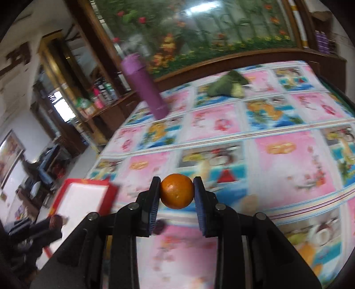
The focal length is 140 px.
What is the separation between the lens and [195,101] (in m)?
0.42

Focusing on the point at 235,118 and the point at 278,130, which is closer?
the point at 278,130

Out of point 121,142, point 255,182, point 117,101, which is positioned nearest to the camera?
point 255,182

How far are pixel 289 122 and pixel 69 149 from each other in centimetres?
446.9

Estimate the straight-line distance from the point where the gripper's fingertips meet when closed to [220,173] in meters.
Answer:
0.10

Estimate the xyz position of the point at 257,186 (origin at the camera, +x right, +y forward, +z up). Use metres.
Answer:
(0.109, 0.156, -0.054)

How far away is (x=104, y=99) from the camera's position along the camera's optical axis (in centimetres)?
158.2

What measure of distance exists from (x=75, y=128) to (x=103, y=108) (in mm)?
2489

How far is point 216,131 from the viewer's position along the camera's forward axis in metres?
0.27

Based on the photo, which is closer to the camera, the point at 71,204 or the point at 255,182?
the point at 255,182

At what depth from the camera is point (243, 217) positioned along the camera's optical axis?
7.0 centimetres

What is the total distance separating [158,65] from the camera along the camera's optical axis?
1.16 metres

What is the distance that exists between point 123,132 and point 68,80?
1.96 metres

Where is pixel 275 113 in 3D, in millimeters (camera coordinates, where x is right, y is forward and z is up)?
(215, 231, 72)

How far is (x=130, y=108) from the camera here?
4.774 ft

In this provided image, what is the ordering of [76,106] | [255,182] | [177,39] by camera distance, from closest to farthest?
[255,182] < [177,39] < [76,106]

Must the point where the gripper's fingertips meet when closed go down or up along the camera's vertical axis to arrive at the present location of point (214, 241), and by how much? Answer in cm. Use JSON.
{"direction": "down", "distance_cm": 7.6}

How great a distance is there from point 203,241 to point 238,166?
0.12m

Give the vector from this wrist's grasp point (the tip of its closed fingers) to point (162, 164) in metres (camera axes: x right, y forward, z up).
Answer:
(-0.028, 0.145, 0.002)

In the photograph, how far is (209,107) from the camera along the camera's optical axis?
14.15 inches

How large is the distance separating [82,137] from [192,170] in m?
4.10

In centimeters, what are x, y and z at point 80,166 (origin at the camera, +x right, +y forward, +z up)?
(-218.7, 256.1, -44.9)

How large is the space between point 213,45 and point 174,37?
355 millimetres

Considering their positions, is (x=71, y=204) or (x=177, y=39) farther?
(x=177, y=39)

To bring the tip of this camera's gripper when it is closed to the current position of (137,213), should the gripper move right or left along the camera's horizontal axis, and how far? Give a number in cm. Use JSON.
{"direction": "left", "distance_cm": 2.4}

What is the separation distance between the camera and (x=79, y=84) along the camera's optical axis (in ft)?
5.24

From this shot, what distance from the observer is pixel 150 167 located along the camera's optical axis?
0.926 feet
